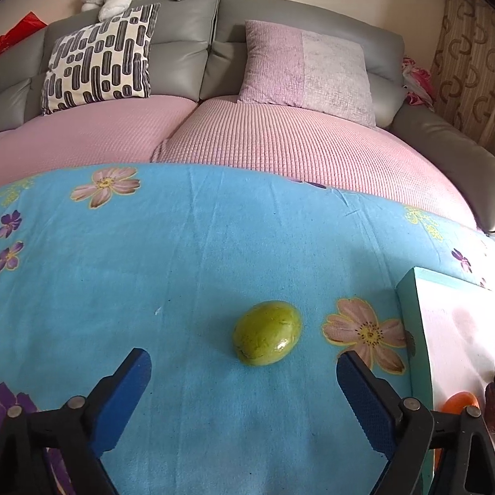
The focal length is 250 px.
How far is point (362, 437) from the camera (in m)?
0.128
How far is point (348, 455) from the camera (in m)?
0.120
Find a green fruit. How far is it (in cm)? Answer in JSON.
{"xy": [265, 334], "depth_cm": 13.7}
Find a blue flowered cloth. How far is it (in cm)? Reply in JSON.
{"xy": [66, 270], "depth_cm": 17.3}
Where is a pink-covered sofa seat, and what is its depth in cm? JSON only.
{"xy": [288, 141], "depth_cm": 36.7}
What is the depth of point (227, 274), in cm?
19.4
